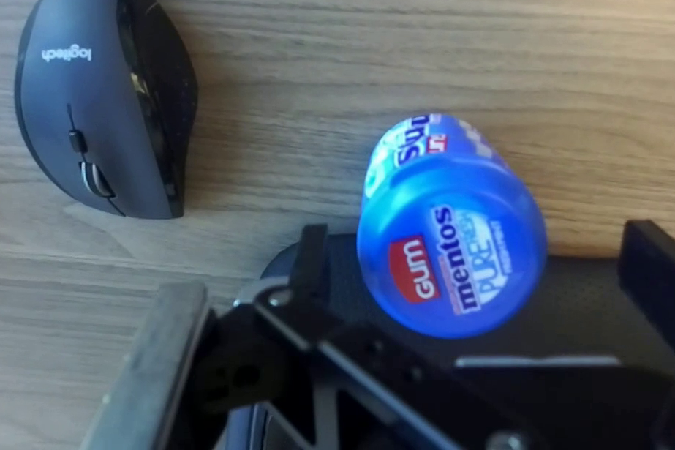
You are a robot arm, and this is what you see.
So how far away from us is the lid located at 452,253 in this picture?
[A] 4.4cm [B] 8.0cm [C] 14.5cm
[C]
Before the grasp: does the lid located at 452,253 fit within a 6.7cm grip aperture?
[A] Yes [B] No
[A]
